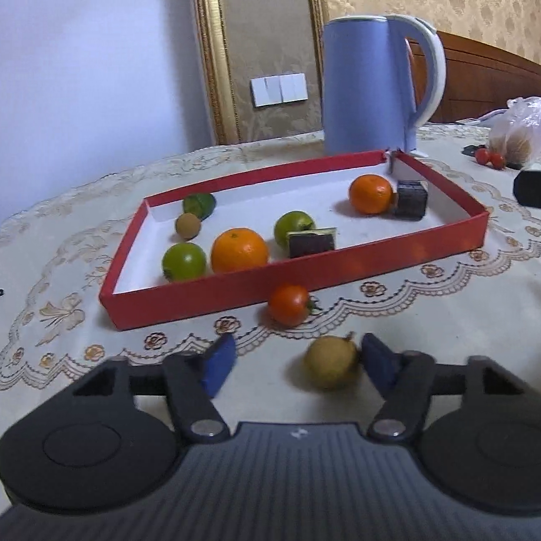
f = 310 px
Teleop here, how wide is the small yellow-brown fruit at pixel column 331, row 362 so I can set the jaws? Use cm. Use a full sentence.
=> The small yellow-brown fruit at pixel column 331, row 362 is roughly 2.5 centimetres across.
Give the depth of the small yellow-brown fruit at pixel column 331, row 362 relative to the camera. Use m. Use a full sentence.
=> The small yellow-brown fruit at pixel column 331, row 362 has a depth from the camera of 0.138 metres.
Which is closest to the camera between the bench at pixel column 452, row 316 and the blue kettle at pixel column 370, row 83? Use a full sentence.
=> In the depth comparison of the bench at pixel column 452, row 316 and the blue kettle at pixel column 370, row 83, the closer one is the bench.
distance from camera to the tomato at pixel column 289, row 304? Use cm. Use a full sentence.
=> The depth of the tomato at pixel column 289, row 304 is 17.7 centimetres.
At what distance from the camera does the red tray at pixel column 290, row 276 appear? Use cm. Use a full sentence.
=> Relative to the camera, the red tray at pixel column 290, row 276 sits at a depth of 19.4 centimetres.
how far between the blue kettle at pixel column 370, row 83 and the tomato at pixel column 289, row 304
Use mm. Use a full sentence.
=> The blue kettle at pixel column 370, row 83 and the tomato at pixel column 289, row 304 are 325 millimetres apart.
